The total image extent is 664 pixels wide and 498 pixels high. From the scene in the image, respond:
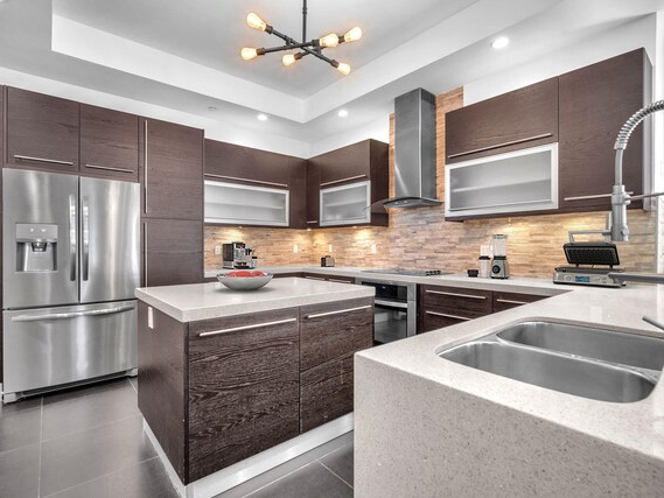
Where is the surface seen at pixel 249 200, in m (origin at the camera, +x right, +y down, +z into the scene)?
(-1.07, -0.63, 4.38)

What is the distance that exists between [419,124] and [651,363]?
2972mm

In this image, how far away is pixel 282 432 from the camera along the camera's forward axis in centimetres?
177

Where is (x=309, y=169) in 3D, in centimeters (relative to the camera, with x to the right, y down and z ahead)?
(-32, -112, 484)

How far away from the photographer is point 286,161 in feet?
15.3

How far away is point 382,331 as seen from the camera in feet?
11.0

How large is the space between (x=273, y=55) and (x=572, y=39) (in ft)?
8.39

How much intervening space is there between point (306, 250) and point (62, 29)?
12.1 ft

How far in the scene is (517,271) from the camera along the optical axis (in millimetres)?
3122

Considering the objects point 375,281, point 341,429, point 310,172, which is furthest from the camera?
point 310,172

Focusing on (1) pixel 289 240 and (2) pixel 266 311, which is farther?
(1) pixel 289 240

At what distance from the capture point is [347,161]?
4257 millimetres

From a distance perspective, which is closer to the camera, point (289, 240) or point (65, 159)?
point (65, 159)

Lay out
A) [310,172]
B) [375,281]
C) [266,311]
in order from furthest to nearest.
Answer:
[310,172] > [375,281] > [266,311]

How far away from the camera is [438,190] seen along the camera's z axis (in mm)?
3681

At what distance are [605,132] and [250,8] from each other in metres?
2.81

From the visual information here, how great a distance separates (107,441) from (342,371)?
1.48 meters

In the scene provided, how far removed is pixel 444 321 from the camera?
291 cm

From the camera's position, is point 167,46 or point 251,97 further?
point 251,97

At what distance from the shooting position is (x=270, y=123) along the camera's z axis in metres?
4.41

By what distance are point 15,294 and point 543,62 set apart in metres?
4.68

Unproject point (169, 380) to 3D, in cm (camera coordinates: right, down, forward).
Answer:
(-77, 62, 160)

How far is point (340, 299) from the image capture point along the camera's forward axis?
78.9 inches
